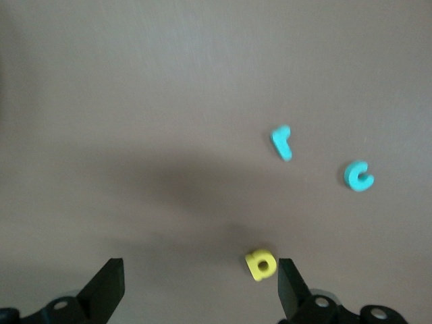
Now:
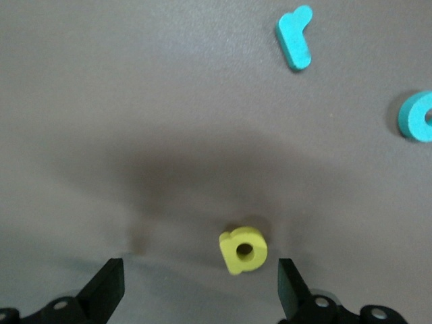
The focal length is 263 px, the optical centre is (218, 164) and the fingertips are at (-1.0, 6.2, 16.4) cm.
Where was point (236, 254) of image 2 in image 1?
[257, 267]
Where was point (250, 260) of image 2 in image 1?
[266, 271]
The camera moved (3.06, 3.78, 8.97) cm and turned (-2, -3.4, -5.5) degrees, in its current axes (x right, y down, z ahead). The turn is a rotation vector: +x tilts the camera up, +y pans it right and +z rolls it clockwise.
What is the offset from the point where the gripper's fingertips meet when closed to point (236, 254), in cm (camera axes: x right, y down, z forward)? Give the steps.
In image 1: (257, 267)
Lens distortion: small
Corrected for the turn = (257, 267) rotated by (2, 3.4, 5.5) degrees = (263, 261)
Shift in x = 263 - 236 = 27 px
Pixels from centre = 263 - 218 = 45 px
Depth = (focal length × move right - pixels from centre × move ahead) / shift = (263 × 3.06 - 45 × 8.97) / 27 = (804.78 - 403.65) / 27 = 401.13 / 27 = 14.9 cm
Right of the camera = (x - centre x) × depth / focal length = (236 - 218) × 14.9 / 263 = 1.0 cm
Down from the camera = (y - centre y) × depth / focal length = (254 - 164) × 14.9 / 263 = 5.1 cm
From the fingertips = (right, down, depth) - fingertips = (1.0, 5.1, 14.9) - (-1.0, 6.2, 16.4) = (2.0, -1.1, -1.5) cm
Is that point where the fingertips would close? maybe
